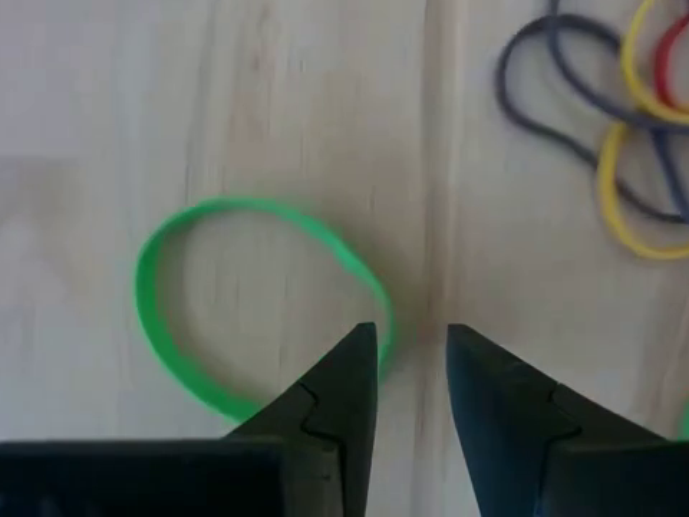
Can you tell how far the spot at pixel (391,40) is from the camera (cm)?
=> About 10.3 centimeters.
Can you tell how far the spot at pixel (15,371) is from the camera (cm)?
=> About 11.7 centimeters.
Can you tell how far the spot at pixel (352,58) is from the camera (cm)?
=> About 10.4 centimeters.
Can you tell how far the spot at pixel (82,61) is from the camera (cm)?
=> About 10.6 centimeters.
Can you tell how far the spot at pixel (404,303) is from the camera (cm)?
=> About 11.2 centimeters.
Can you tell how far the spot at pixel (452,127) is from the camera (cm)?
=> About 10.6 centimeters.
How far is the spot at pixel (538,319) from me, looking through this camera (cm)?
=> Close to 11.1 centimeters.
